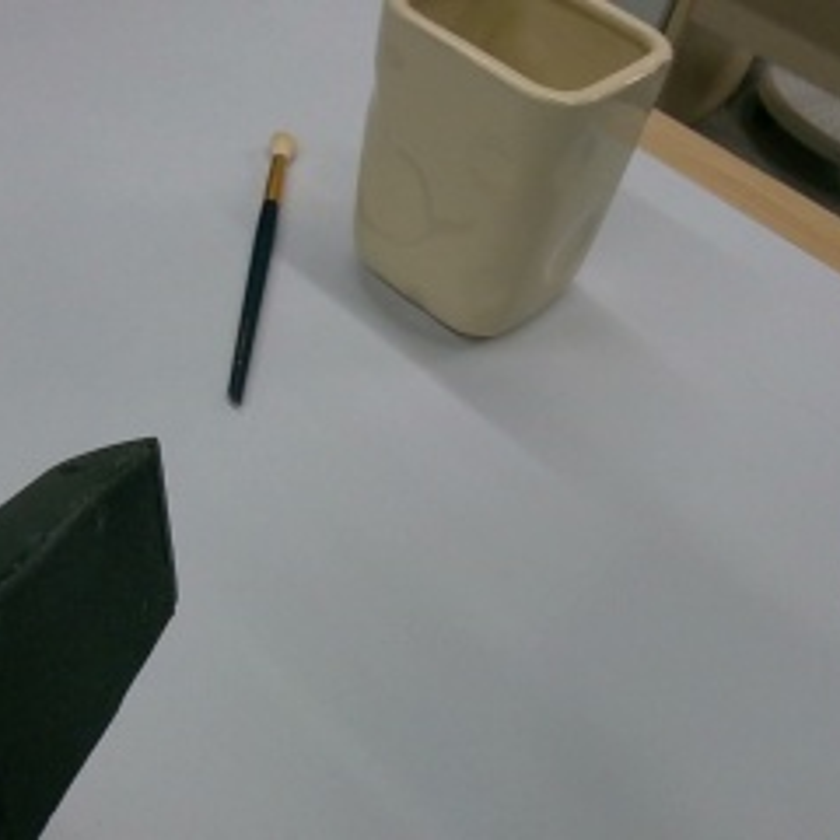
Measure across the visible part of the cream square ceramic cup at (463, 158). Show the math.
True size ≈ 9.5 cm
Edges: (361, 144), (621, 181)
Size in pixels = sqrt((621 - 361)^2 + (181 - 144)^2) = 263 px
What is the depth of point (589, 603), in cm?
24.0
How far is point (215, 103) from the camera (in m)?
0.373
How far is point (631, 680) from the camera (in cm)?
22.6
